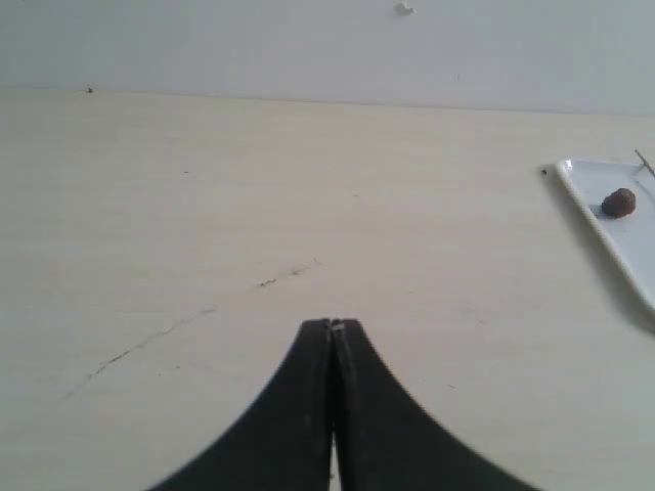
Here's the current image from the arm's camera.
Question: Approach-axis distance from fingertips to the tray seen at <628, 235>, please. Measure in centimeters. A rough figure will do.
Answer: 33 centimeters

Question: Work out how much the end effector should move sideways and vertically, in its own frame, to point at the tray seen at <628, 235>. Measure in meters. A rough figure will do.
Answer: right by 0.27 meters / down by 0.10 meters

